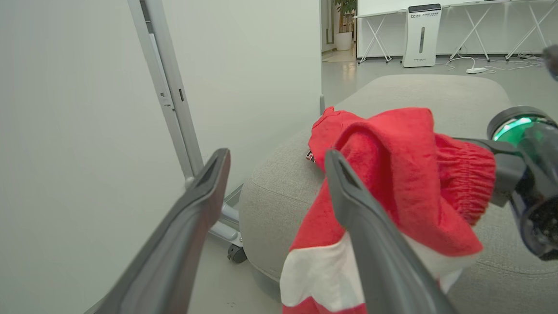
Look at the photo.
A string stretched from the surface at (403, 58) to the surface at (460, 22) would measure 79 centimeters.
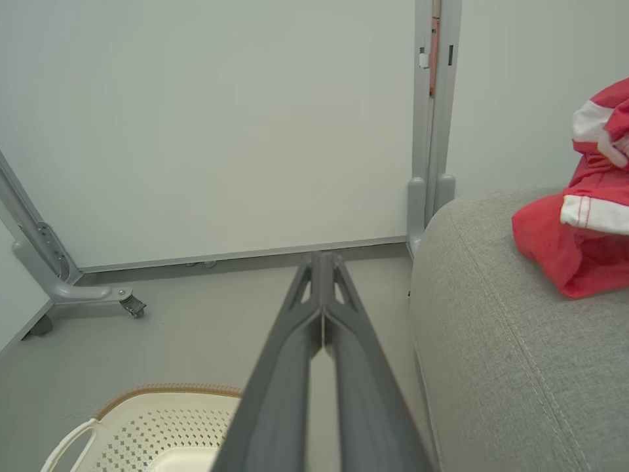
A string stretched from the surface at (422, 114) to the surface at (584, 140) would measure 42 centimeters.
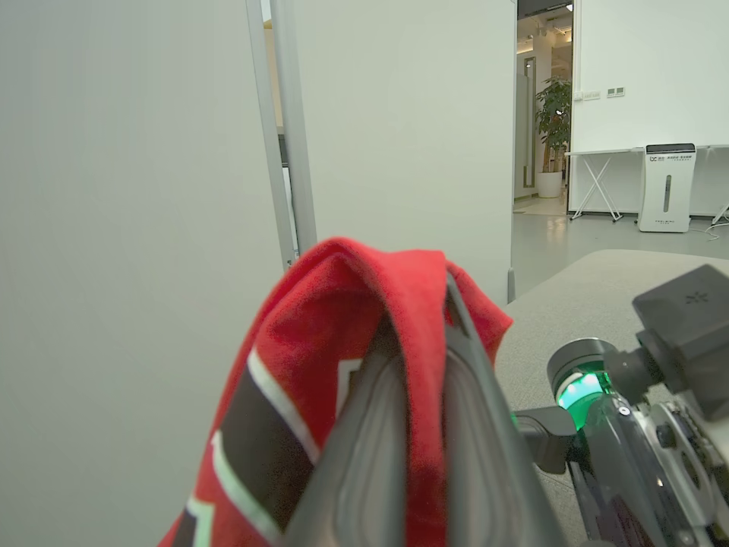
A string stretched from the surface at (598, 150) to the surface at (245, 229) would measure 371 centimeters.
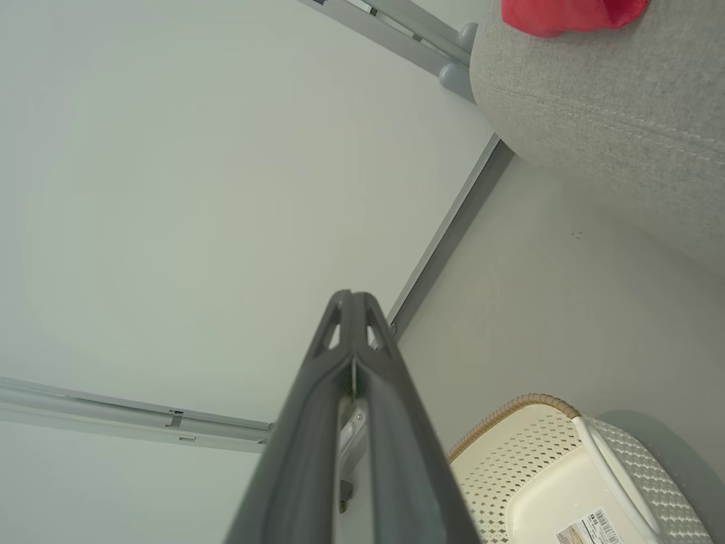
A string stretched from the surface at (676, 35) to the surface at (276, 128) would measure 59 centimeters.
